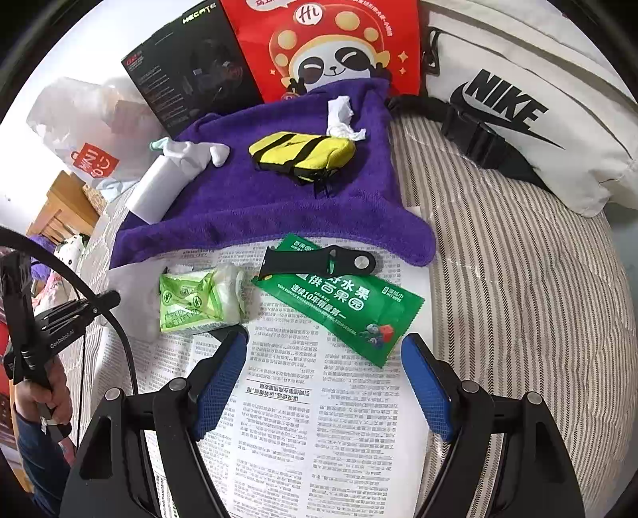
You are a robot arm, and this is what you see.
1. Pick the farther one: the yellow pouch at column 303, row 154 or the striped mattress at column 518, row 299.
The yellow pouch.
2. Depth-wise, which is further back, the black strap at column 319, row 263 or the newspaper at column 319, row 418?
The black strap.
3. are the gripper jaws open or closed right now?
The gripper jaws are open, with a wide gap between them.
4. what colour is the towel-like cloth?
The cloth is purple.
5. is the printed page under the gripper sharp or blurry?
Mostly sharp, columns of text visible
